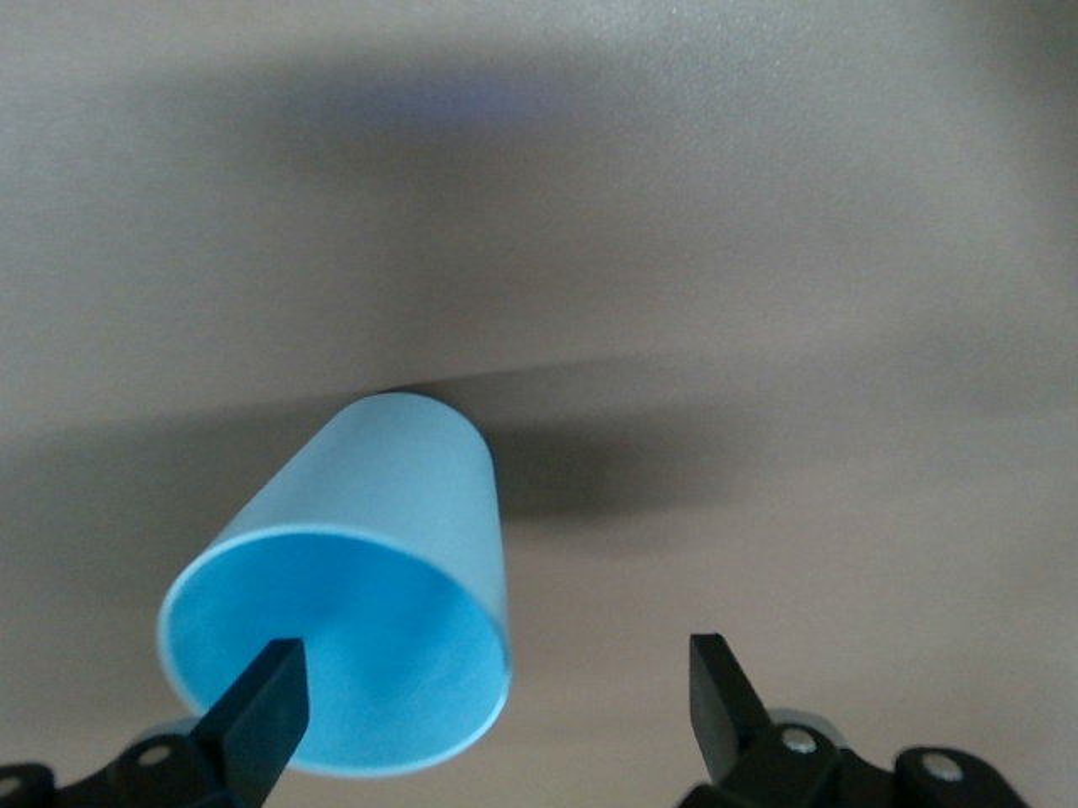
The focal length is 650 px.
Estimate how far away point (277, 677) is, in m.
0.132
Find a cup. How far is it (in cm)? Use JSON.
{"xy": [394, 635], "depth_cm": 18.8}
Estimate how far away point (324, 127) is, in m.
0.170
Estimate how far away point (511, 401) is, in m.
0.206
